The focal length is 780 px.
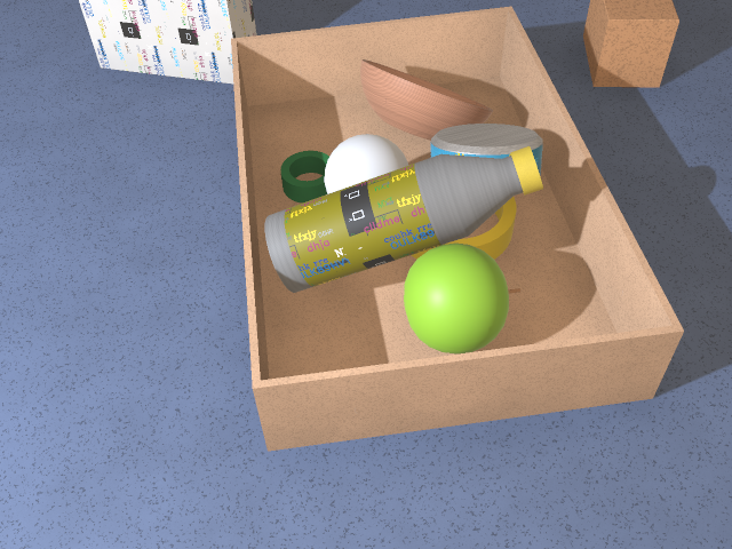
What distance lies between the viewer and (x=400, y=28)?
0.716 m

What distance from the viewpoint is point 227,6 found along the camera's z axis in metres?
0.717

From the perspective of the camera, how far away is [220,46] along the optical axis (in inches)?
29.62

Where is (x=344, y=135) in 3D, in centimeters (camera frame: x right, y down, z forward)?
(-2.0, -12.9, 72.0)

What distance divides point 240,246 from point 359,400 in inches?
8.21

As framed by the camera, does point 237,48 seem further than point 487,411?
Yes

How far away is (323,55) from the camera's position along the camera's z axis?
72.5cm

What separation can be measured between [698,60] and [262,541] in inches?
24.76

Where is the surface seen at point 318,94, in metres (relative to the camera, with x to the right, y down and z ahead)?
(-0.046, -0.175, 0.756)

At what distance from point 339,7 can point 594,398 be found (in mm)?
553

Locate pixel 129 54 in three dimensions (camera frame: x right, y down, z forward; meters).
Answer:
(-0.242, -0.225, 0.787)

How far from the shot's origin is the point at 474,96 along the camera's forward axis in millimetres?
753

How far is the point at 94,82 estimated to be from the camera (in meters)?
0.793

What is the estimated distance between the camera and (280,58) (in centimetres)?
72.1

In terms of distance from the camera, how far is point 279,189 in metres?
0.674

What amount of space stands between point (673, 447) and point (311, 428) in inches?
9.12

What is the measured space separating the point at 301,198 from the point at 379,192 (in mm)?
154

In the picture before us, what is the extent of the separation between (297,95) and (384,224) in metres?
0.289

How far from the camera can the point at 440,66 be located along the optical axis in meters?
0.755
